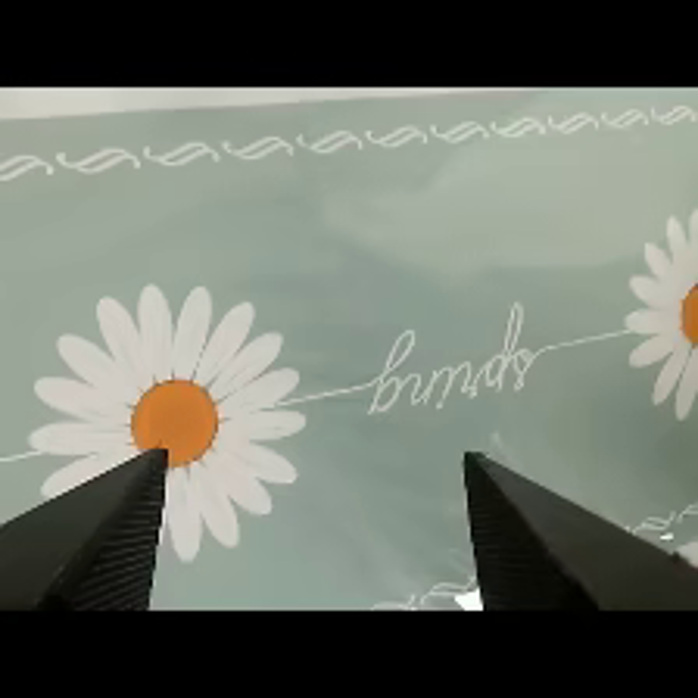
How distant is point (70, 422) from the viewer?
311mm

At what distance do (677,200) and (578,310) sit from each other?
0.095 meters

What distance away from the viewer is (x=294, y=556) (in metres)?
0.353

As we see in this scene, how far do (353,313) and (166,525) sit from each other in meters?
0.130

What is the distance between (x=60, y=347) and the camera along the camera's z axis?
30.9 cm

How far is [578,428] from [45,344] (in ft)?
0.916

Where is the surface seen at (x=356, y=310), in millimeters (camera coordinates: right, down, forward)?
(15, -24, 358)

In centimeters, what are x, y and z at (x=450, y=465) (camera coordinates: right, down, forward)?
(6.4, 5.4, 38.3)

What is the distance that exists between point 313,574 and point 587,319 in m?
0.203

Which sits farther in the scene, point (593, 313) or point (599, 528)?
point (593, 313)

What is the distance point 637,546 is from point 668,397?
0.390 meters

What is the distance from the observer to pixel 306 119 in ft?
1.124

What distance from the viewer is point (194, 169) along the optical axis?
325 mm

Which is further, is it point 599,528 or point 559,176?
point 559,176

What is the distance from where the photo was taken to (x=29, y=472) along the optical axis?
0.307 m

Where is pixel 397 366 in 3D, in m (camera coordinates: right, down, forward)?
(0.035, 0.003, 0.368)

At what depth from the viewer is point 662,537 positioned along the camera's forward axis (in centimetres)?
44.0

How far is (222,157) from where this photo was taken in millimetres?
329

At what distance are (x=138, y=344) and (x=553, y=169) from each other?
0.768ft

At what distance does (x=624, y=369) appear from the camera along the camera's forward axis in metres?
0.424
